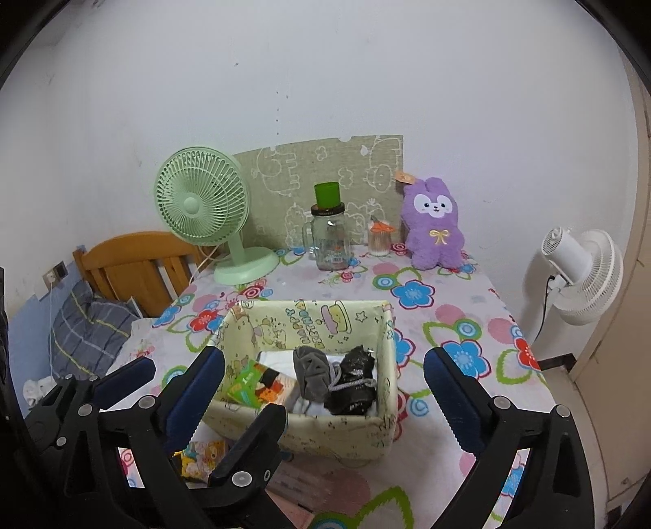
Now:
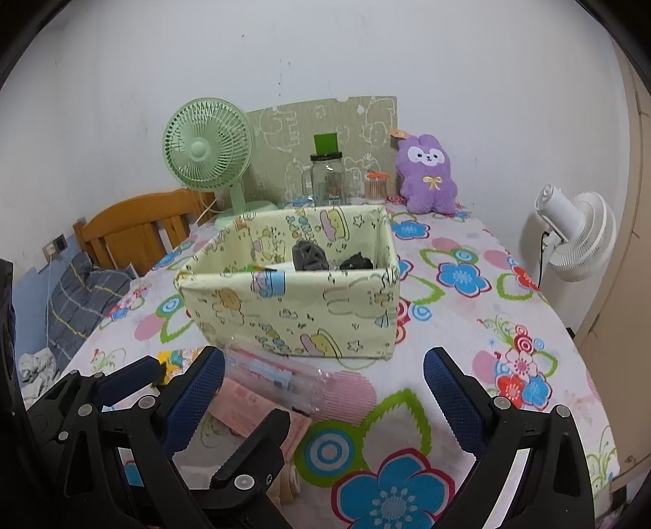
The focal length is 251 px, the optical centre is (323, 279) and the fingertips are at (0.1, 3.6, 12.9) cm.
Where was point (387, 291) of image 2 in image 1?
[384, 433]
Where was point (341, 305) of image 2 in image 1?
[340, 437]
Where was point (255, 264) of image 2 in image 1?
[256, 353]
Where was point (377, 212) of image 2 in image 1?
[381, 309]
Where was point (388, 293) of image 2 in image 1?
[384, 433]
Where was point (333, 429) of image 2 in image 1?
[333, 519]
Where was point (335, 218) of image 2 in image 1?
[337, 313]
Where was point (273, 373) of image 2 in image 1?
[280, 476]
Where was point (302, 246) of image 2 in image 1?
[303, 356]
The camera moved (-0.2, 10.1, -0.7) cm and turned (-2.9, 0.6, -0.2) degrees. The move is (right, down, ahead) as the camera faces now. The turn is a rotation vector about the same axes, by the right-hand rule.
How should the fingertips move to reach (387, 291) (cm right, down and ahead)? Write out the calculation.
Match in image 1: (384, 433)
Lens distortion: too large to triangulate
Depth ≈ 17.6 cm
Right of the camera = (x - centre x) · depth / focal length = (387 - 323) · 17.6 / 251 = 4.5 cm
Down from the camera = (y - centre y) · depth / focal length = (291 - 279) · 17.6 / 251 = 0.8 cm
Offset = (right, down, depth) - fingertips = (4.5, 0.8, 17.6) - (0.1, 3.6, 12.9) = (4.4, -2.8, 4.7) cm
Is that point where the fingertips would close? no
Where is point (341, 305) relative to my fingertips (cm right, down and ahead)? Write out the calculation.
Match in image 1: (340, 437)
Lens distortion: too large to triangulate
Depth ≈ 19.0 cm
Right of the camera = (x - centre x) · depth / focal length = (341 - 323) · 19.0 / 251 = 1.4 cm
Down from the camera = (y - centre y) · depth / focal length = (305 - 279) · 19.0 / 251 = 2.0 cm
Offset = (right, down, depth) - fingertips = (1.4, 2.0, 19.0) - (0.1, 3.6, 12.9) = (1.3, -1.6, 6.1) cm
Is that point where the fingertips would close? no
